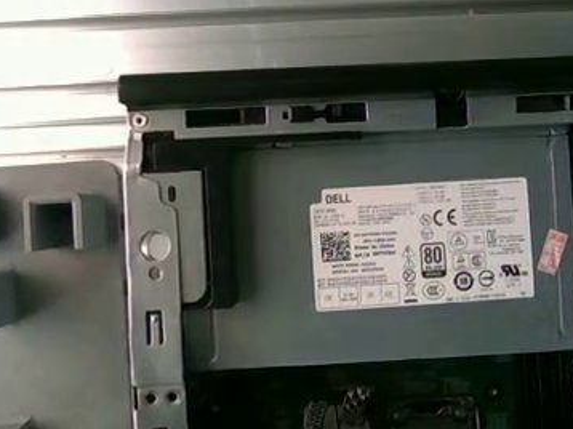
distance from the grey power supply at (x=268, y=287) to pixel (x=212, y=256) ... 24 mm.
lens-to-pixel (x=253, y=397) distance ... 364 mm.
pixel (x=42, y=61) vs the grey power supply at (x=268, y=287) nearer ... The grey power supply at (x=268, y=287).
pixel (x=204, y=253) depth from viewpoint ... 211 mm.
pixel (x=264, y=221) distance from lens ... 221 mm.
